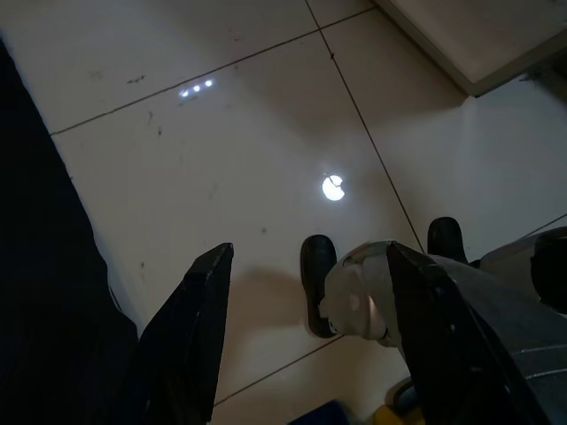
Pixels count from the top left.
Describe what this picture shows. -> A gripper's two fingers point down over a shiny, marked floor, with a person's dark shoes and pale clothing at the lower right and a large dark shape along the left edge.
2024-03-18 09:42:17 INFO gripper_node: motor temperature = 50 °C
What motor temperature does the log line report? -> The log line reports a motor temperature of 50 °C.
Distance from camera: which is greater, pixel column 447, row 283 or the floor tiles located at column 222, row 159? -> floor tiles located at column 222, row 159
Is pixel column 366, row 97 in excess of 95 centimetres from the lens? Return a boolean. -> false
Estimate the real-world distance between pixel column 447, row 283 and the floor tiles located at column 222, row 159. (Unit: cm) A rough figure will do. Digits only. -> 64
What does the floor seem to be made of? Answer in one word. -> Tile
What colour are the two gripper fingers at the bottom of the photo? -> Black
